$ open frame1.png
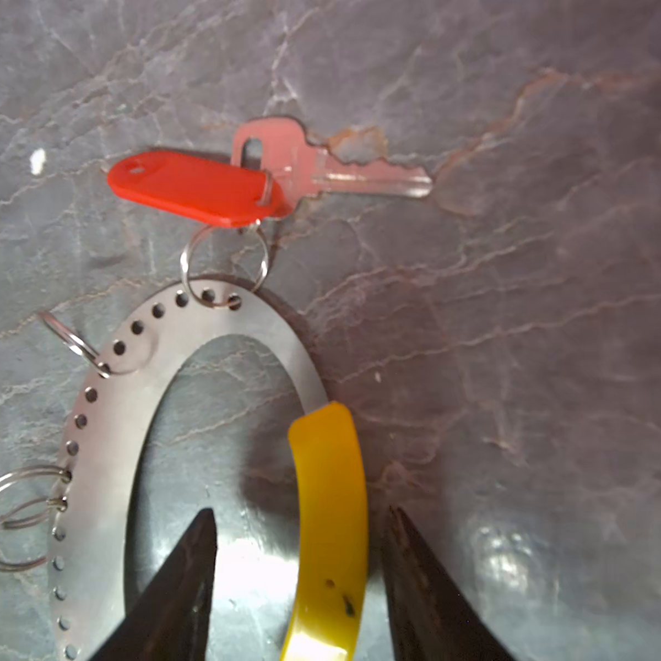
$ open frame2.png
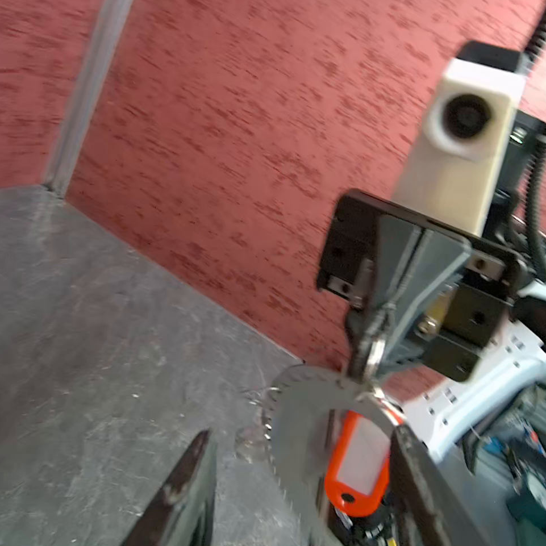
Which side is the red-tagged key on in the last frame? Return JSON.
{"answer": "right"}
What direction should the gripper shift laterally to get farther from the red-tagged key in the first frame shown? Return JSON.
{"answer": "right"}
